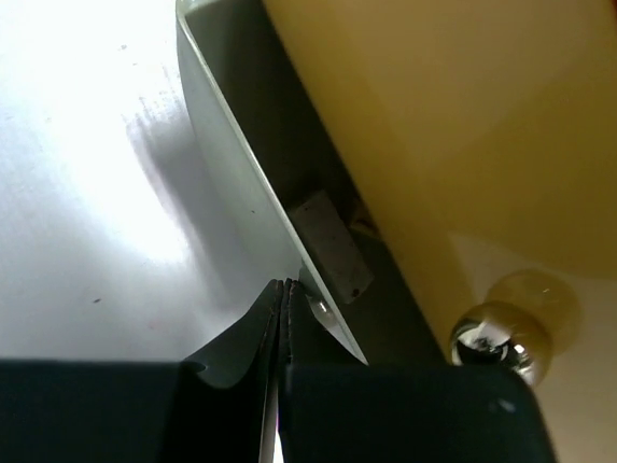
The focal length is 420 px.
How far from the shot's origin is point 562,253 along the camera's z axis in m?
0.079

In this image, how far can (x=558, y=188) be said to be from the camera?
73 millimetres

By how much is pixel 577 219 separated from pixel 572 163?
11 mm

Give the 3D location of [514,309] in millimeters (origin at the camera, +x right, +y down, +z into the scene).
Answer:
(47, 18, 96)

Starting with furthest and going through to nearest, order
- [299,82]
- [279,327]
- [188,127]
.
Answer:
1. [188,127]
2. [299,82]
3. [279,327]

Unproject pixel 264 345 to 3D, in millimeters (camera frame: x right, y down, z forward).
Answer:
(-9, 24, 89)

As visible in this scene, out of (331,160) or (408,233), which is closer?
(408,233)

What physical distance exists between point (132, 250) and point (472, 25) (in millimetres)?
170

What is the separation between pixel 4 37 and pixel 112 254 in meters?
0.099

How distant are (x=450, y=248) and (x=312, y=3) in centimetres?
6.7

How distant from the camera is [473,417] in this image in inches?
1.23

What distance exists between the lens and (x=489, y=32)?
0.068 m

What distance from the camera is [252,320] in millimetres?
103

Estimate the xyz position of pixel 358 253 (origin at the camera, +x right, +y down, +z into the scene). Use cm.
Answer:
(1.6, 0.7, 13.6)

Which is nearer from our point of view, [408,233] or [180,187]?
[408,233]

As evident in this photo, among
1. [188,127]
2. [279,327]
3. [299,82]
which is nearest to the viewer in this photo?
[279,327]

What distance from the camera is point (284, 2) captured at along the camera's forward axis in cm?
10.7

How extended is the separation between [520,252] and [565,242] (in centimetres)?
1.1

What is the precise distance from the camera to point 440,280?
4.53 inches

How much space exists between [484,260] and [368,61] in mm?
52

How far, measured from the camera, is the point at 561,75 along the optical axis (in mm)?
63

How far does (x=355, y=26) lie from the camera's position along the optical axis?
9.1 centimetres

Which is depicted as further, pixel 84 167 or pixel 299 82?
pixel 84 167
